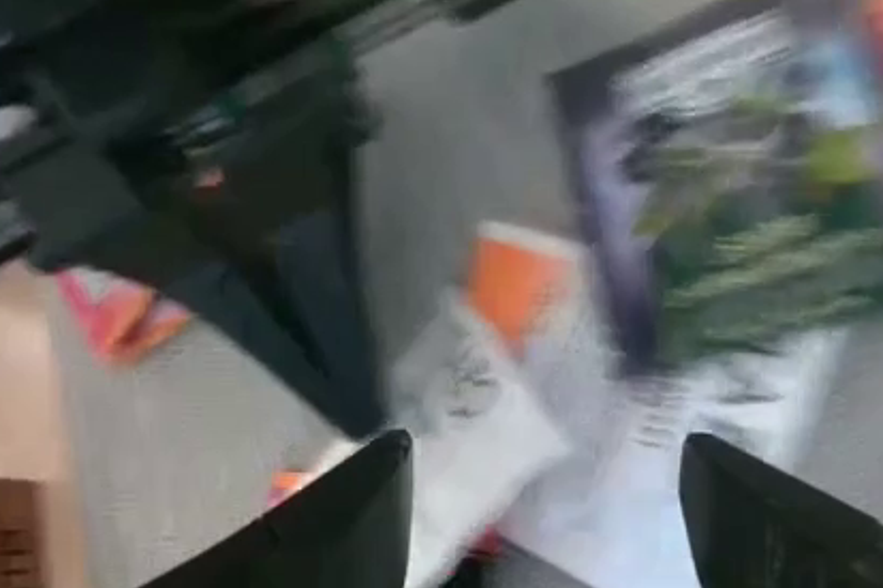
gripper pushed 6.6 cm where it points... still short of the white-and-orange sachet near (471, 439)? Nope.
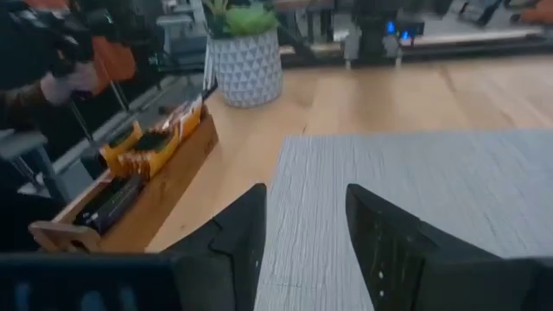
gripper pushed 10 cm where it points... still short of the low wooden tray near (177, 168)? Yep.
